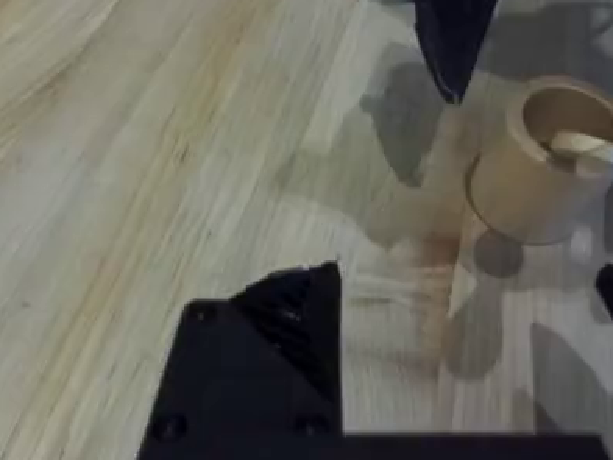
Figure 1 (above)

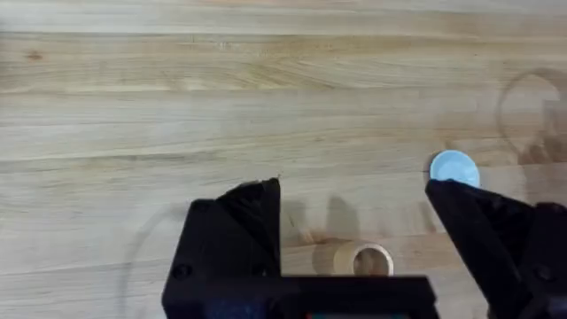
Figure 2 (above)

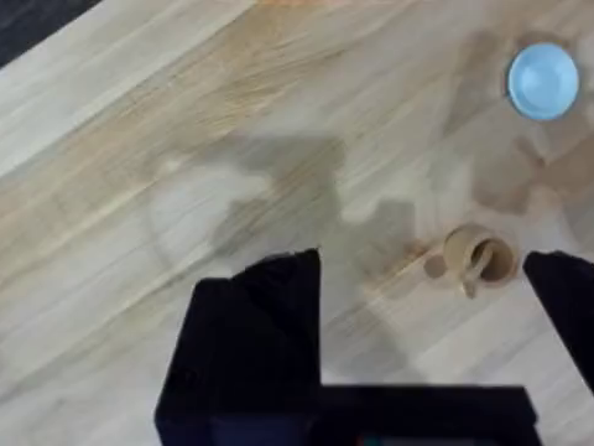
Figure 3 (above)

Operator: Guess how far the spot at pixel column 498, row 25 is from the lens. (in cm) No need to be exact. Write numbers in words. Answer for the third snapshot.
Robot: Forty-eight centimetres
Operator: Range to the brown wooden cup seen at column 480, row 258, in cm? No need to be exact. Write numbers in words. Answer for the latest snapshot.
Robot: Forty-seven centimetres
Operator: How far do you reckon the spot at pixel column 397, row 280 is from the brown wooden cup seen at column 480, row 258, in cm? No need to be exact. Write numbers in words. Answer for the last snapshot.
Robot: Nine centimetres
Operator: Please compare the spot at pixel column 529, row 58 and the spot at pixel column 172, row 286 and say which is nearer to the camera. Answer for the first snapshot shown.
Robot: The spot at pixel column 172, row 286
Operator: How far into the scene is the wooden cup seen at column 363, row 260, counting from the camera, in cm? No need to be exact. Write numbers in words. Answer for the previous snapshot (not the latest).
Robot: Forty-three centimetres
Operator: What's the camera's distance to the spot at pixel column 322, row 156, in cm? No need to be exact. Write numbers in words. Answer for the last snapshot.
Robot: Forty-nine centimetres
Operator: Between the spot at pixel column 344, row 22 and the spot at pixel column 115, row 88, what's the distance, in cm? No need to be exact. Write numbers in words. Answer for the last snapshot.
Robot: Twenty-five centimetres
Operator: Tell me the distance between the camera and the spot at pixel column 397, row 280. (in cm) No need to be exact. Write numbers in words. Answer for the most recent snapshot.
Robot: Forty-nine centimetres
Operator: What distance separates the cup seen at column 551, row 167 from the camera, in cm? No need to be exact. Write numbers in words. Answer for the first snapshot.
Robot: Twenty-three centimetres
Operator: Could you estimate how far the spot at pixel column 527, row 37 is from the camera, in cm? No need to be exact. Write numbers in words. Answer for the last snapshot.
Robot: Forty-eight centimetres
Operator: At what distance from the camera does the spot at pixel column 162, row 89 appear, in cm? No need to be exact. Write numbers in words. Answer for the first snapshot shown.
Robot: Thirty-two centimetres
